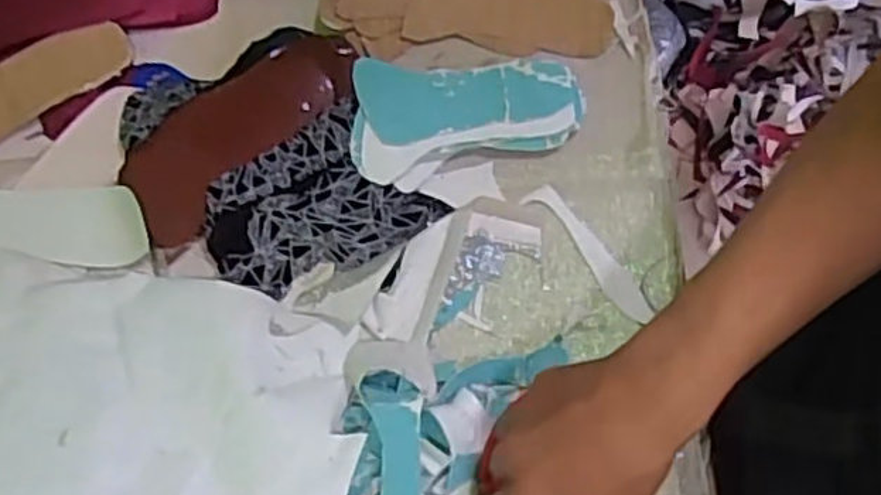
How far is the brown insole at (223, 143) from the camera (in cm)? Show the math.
Opposite edges: (148, 235), (348, 44)
Real span ≈ 20.7 cm
Span in pixels = √((348 - 148)² + (235 - 44)²) = 277 px
Focal length ≈ 890 px
Distance from the camera = focal length × real span / span in pixels = 890 × 20.7 / 277 = 66.5 cm
